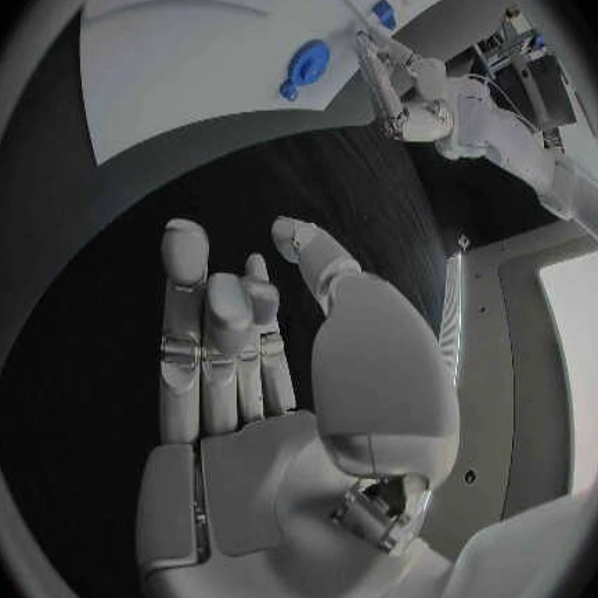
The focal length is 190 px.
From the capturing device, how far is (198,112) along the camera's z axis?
5.57 inches

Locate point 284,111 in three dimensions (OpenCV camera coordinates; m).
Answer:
(-0.023, -0.248, 0.247)

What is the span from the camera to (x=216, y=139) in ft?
0.663

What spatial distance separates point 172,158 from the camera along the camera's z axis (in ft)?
0.556

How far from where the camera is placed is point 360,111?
0.430 metres

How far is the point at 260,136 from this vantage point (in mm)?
271

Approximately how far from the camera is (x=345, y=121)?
437mm

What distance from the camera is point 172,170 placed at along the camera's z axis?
0.608ft

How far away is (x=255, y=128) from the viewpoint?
24.2 centimetres

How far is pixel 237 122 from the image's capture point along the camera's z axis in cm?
20.2
